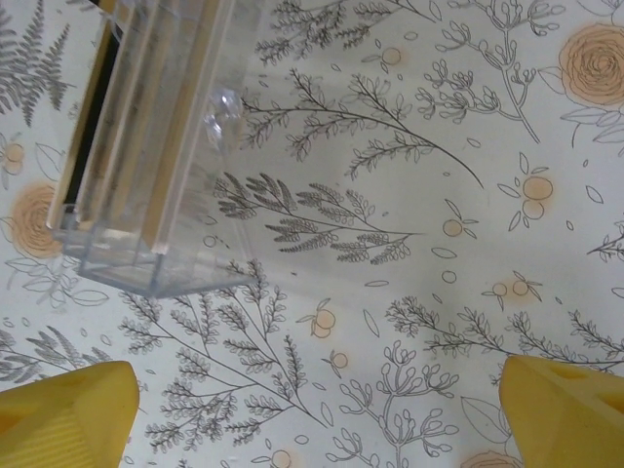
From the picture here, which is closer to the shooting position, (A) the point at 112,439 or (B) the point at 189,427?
(A) the point at 112,439

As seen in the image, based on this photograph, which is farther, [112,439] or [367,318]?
[367,318]

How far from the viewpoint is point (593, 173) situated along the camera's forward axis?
6.71 inches

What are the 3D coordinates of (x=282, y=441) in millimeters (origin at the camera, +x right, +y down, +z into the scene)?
(-15, 98, 178)

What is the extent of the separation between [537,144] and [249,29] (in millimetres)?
154

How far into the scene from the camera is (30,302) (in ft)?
0.659

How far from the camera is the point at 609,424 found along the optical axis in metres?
0.061

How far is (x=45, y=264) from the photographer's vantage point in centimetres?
20.2

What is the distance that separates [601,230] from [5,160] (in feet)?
1.004

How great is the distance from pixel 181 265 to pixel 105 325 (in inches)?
2.01

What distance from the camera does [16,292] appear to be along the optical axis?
0.665 ft

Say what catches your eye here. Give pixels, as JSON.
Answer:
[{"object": "clear stand", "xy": [156, 146]}]

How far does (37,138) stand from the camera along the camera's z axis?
0.685 ft

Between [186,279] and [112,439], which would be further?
[186,279]

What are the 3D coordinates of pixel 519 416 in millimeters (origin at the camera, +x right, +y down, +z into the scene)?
(47, 42, 87)

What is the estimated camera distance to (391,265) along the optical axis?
178 mm

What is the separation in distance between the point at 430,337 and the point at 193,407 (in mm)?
119

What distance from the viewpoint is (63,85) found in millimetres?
209
